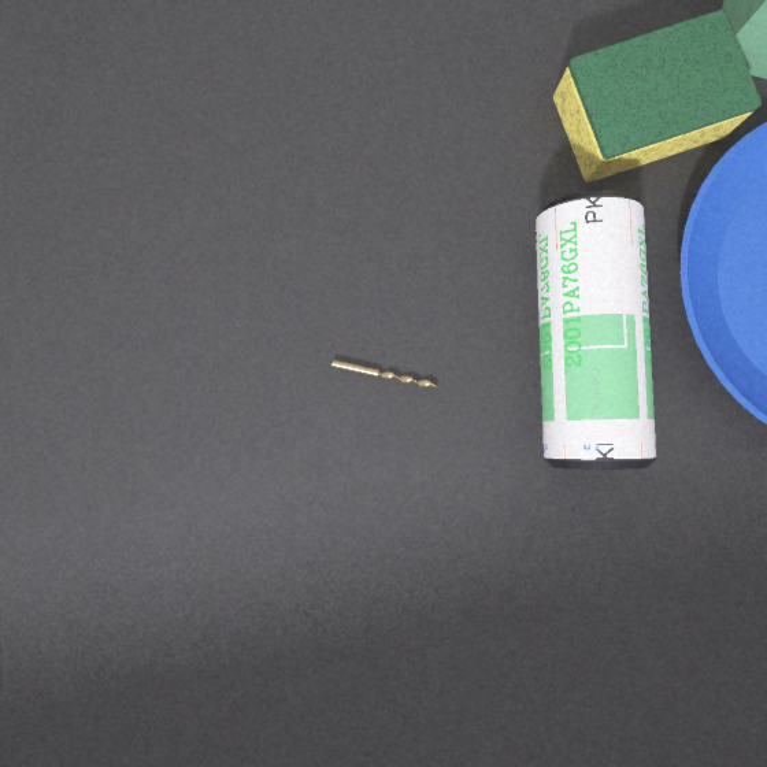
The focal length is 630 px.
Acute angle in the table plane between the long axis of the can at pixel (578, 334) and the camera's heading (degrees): 0
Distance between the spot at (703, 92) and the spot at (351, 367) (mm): 230
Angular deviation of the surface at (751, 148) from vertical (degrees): 56
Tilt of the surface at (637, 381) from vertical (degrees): 62
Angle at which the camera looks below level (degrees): 85
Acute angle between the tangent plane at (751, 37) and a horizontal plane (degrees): 90
